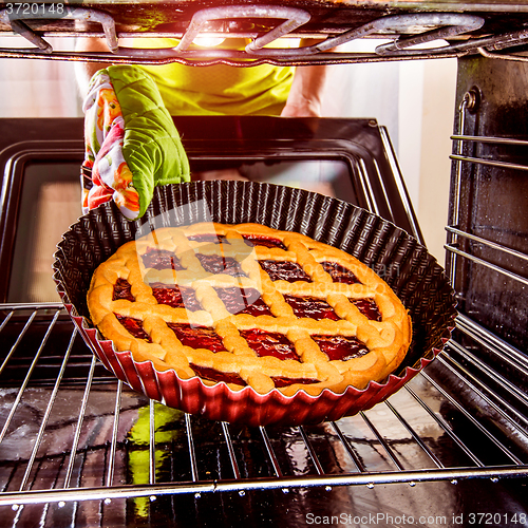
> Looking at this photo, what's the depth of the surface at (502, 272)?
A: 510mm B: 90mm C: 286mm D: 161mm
A: 510mm
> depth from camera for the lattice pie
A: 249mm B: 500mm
B: 500mm
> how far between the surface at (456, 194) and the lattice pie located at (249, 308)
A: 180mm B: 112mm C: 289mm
A: 180mm
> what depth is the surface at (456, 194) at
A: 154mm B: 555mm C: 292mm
B: 555mm
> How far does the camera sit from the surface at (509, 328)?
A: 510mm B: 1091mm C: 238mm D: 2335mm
A: 510mm
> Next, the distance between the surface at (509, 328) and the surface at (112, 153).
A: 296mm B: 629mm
A: 296mm
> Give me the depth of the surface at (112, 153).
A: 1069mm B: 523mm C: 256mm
B: 523mm
